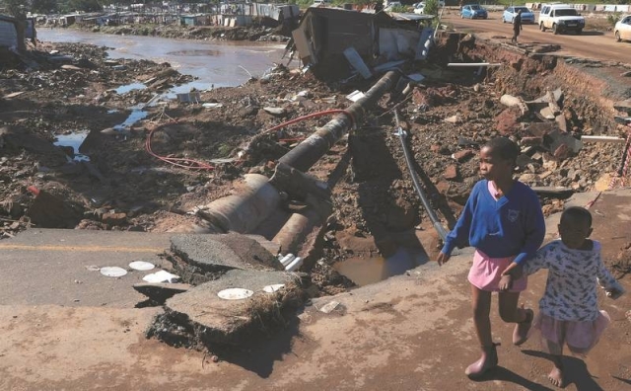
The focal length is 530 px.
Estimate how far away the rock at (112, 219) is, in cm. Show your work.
Opposite edges: (101, 218), (127, 219)
Actual size ≈ 37.7 cm
Size in the image = √((127 − 101)² + (219 − 218)²) = 26 px
Distance = focal length × actual size ÷ size in the image = 530 × 37.7 ÷ 26 = 768.5 cm
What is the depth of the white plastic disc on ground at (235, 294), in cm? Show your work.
Opposite edges: (216, 294), (253, 294)
Actual size ≈ 28.9 cm
Size in the image = 253 − 216 = 37 px
Distance = focal length × actual size ÷ size in the image = 530 × 28.9 ÷ 37 = 414.0 cm
